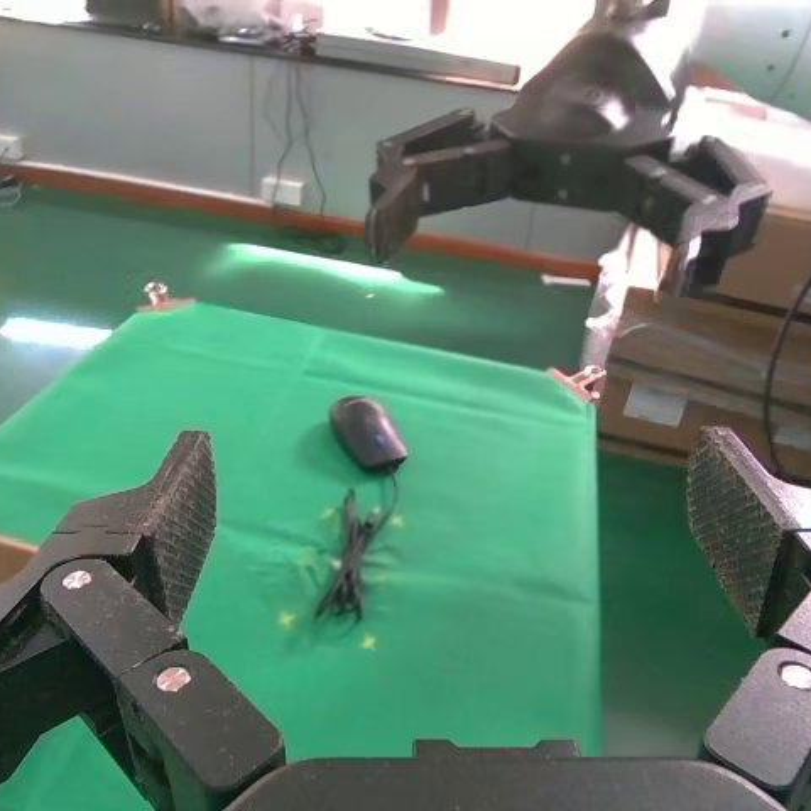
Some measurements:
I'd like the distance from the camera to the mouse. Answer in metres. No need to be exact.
The mouse sits about 0.74 m away.
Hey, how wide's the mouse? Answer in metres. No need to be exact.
0.05 m or so.
